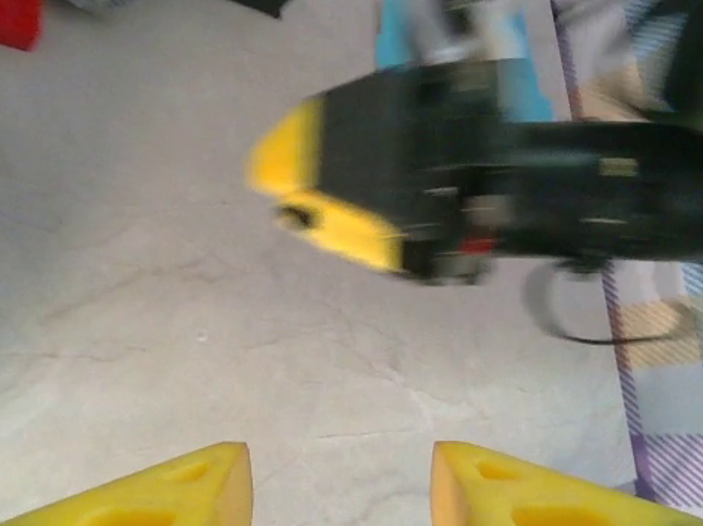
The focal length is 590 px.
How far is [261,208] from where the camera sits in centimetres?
41.7

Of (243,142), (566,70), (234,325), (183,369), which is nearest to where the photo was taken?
(183,369)

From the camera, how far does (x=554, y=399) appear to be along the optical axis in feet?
2.07

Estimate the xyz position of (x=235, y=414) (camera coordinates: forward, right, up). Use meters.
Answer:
(0.369, -0.073, -0.095)

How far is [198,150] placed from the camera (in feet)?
1.28

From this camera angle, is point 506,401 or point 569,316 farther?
point 569,316

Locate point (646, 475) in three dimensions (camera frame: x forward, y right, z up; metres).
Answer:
(0.789, 0.392, -0.283)

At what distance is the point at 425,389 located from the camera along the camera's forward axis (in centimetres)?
49.5

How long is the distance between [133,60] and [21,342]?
0.623 ft

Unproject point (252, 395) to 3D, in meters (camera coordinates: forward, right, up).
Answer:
(0.380, -0.064, -0.085)

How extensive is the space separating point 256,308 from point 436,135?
0.746ft

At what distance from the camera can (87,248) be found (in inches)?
12.86

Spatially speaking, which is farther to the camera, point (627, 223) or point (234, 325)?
point (234, 325)

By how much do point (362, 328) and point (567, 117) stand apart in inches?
20.69

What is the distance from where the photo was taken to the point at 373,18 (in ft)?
1.82

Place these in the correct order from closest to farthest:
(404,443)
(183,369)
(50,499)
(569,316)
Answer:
(50,499)
(183,369)
(404,443)
(569,316)

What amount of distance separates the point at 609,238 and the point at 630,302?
0.69 meters

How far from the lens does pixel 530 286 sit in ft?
2.13

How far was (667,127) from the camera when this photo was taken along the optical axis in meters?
0.21

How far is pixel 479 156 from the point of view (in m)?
0.20

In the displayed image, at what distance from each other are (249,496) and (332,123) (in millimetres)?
142

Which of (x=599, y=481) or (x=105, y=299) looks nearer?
(x=105, y=299)

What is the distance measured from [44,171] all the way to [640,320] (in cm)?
76.8
